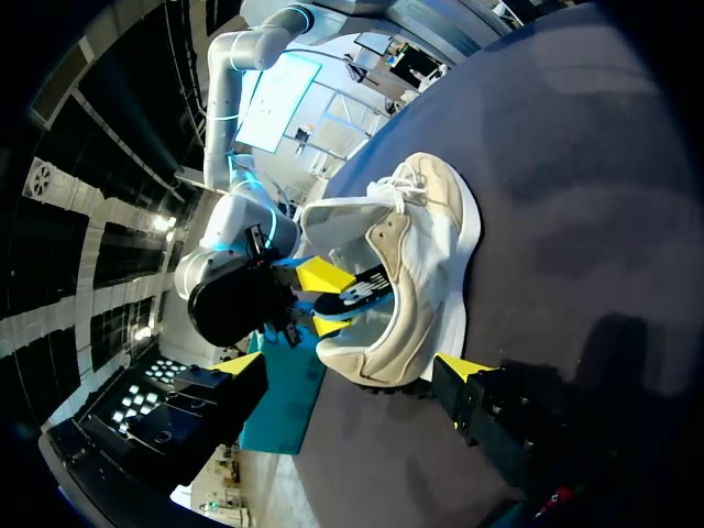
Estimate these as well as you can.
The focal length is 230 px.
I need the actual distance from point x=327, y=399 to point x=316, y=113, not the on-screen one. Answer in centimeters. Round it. 392 cm
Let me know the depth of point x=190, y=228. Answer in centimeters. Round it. 605 cm
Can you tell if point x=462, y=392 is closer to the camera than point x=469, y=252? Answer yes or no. yes
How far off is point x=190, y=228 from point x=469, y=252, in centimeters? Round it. 790 cm
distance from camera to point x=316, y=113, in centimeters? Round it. 312 cm
